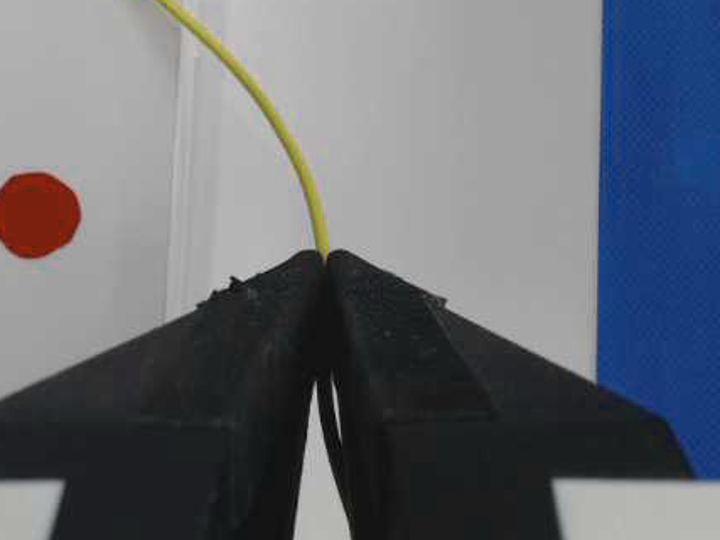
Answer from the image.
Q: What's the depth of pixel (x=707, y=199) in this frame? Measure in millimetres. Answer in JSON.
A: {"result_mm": 223}
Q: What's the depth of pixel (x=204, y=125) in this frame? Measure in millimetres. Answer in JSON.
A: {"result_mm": 209}
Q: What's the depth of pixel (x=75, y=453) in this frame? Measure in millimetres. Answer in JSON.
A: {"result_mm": 71}
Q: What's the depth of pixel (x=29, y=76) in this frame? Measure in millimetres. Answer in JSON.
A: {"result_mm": 195}
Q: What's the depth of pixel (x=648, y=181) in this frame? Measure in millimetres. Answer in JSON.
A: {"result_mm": 223}
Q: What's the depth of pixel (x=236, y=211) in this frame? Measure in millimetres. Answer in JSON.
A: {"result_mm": 215}
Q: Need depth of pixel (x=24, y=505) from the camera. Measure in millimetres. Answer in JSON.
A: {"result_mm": 66}
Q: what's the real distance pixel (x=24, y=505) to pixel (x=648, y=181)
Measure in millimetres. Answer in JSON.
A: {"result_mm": 180}
